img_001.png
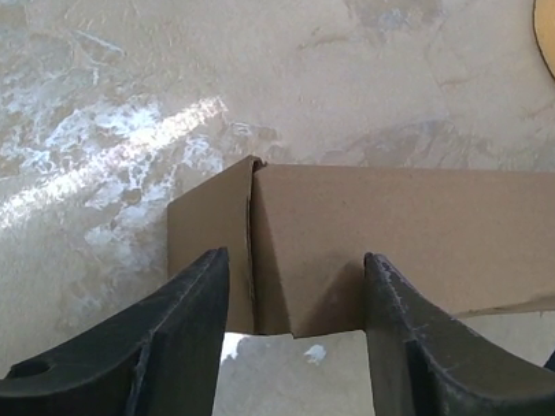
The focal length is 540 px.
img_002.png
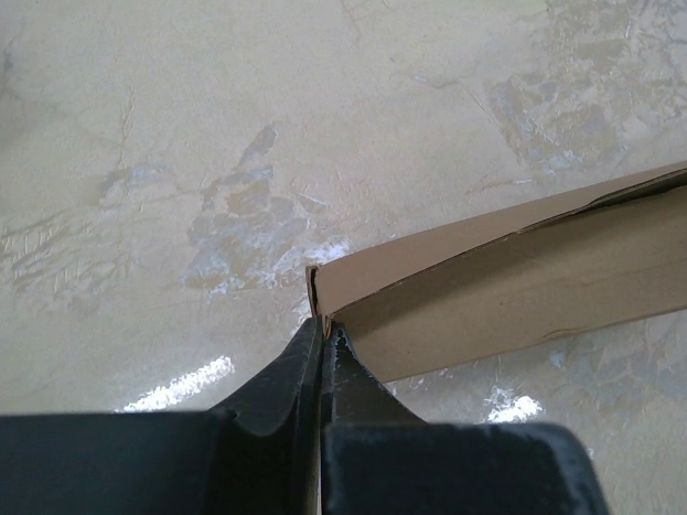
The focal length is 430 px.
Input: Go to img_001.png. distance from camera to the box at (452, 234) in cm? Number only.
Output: 16.9
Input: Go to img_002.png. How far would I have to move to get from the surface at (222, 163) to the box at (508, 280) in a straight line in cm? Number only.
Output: 19.7
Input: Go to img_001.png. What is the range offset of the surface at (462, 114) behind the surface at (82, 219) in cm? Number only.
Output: 9.9
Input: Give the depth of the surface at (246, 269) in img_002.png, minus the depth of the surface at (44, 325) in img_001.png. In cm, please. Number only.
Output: 5.2
